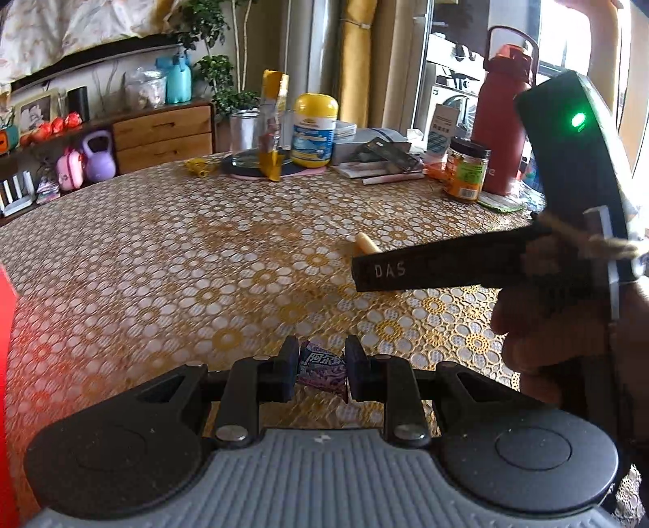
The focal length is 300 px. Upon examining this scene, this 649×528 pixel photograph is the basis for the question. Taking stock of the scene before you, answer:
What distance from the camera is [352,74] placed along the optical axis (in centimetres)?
126.8

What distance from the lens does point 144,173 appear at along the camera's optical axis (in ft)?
1.342

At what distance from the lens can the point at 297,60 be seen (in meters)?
1.263

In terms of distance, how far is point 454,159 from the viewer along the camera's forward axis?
369 mm

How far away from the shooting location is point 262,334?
0.189 meters

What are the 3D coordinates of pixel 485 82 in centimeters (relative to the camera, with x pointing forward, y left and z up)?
(37.4, -26.7, 30.9)

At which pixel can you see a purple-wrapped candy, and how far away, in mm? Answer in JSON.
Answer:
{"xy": [322, 365], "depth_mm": 137}

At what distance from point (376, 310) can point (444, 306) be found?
0.185 ft

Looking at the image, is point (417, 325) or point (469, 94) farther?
point (469, 94)

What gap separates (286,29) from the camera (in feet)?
3.878

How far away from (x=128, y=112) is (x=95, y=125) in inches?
7.36

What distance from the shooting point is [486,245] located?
0.121m

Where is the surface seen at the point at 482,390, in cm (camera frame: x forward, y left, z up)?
(7.4, -4.6, -3.4)

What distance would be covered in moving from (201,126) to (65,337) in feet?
4.566

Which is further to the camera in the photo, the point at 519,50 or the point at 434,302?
the point at 519,50

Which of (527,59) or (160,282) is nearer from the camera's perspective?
(160,282)

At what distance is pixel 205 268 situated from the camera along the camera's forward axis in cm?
23.7

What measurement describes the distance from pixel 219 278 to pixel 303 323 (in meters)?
0.079
